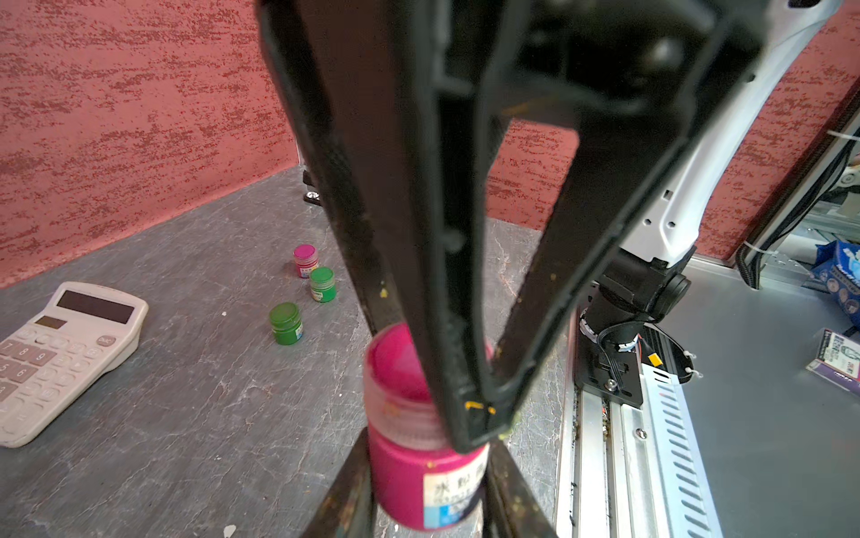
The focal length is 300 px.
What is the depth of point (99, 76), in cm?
44.9
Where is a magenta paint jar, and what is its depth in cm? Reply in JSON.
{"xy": [425, 479], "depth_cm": 6.6}
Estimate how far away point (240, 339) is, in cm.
37.0
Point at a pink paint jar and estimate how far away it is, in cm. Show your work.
Pixel: (306, 254)
Edges: (305, 244), (307, 277)
Size in the image = √((307 − 305)² + (277 − 244)²) = 33 px
Real size ≈ 4.8 cm
Distance = focal length × real size / size in the image = 300 × 4.8 / 33 = 43.6 cm
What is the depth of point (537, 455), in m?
0.295
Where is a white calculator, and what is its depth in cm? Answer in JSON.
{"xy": [79, 339], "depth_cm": 32.1}
